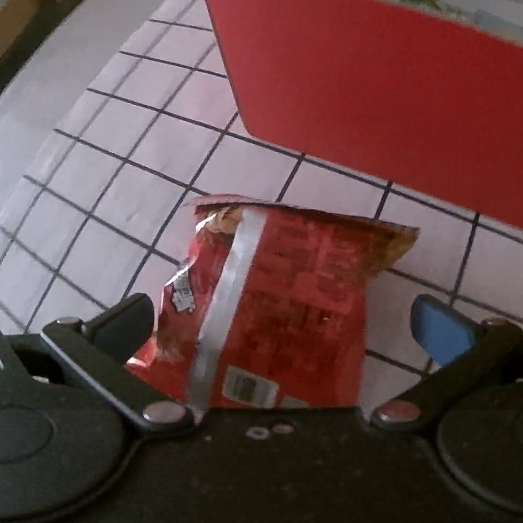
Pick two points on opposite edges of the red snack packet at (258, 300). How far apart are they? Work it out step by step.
True size ~ 6.4 cm
Opposite edges: (178, 271), (365, 339)
Size in pixels = sqrt((365 - 178)**2 + (339 - 271)**2) = 199 px
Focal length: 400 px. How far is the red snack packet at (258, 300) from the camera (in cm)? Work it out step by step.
Distance from the camera = focal length * true size / size in pixels = 400 * 6.4 / 199 = 12.9 cm
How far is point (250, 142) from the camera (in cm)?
21.4
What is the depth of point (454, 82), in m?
0.111
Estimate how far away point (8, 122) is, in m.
0.255
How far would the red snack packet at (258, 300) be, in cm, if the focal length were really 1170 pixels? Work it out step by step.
Distance from the camera = focal length * true size / size in pixels = 1170 * 6.4 / 199 = 37.6 cm
